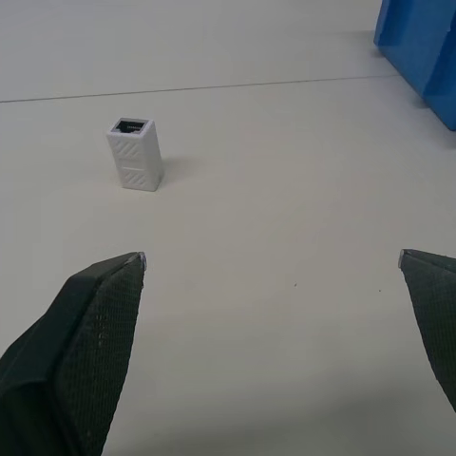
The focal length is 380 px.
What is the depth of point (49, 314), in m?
0.07
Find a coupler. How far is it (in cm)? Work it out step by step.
Position in the image: (134, 153)
Endpoints: (128, 117), (142, 190)
Size in the image = √((142 - 128)² + (190 - 117)²) = 74 px
Real size ≈ 4.3 cm
Distance from the camera = focal length · real size / size in the image = 380 · 4.3 / 74 = 22.1 cm
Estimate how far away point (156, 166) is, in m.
0.23
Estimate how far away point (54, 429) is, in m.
0.06
